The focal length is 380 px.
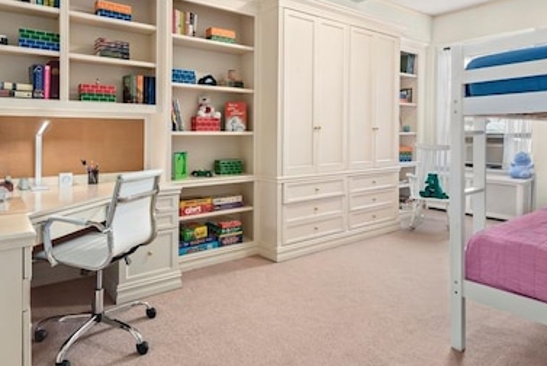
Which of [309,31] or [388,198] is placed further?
[388,198]

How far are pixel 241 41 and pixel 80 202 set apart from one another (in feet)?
7.25

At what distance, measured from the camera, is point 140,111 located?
2.78 meters

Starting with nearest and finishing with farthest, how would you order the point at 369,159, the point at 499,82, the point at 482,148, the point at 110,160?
1. the point at 499,82
2. the point at 482,148
3. the point at 110,160
4. the point at 369,159

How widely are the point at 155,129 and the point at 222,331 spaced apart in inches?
62.4

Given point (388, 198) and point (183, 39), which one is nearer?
point (183, 39)

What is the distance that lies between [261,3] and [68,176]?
7.14 feet

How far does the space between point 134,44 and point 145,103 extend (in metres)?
0.52

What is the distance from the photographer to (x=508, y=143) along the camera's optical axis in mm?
4956

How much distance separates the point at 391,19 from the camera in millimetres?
4856

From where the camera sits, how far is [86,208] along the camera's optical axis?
2107 millimetres

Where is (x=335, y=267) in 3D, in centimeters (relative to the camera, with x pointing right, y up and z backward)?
(49, -67, -329)

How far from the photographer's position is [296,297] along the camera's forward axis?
271 cm

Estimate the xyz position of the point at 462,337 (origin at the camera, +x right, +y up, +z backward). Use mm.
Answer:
(934, -756, -2124)

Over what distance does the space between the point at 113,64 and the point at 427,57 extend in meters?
4.49

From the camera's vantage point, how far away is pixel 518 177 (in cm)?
468

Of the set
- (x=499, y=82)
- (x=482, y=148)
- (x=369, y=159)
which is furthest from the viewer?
(x=369, y=159)

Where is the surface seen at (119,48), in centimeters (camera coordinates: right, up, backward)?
(-114, 99, -263)

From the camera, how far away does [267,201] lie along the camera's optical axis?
3.43 metres

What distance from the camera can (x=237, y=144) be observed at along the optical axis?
3.68 meters

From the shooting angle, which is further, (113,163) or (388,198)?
(388,198)

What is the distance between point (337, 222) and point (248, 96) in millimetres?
1504

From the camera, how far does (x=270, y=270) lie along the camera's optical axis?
317 cm
